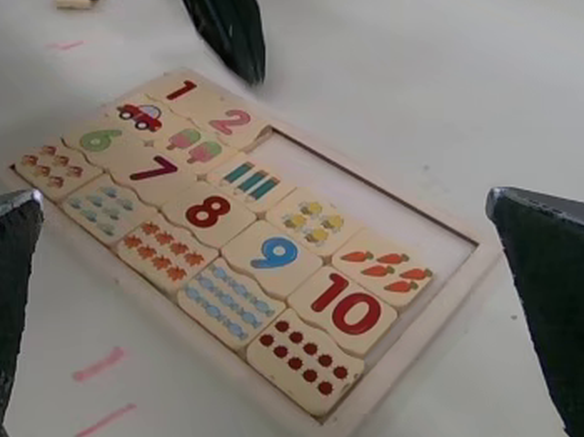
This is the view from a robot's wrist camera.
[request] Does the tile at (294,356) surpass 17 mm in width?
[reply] Yes.
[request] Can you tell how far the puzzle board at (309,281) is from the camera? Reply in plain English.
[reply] The distance between the lens and the puzzle board at (309,281) is 262 mm.
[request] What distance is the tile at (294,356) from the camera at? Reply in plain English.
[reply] The distance from the camera to the tile at (294,356) comes out to 236 mm.
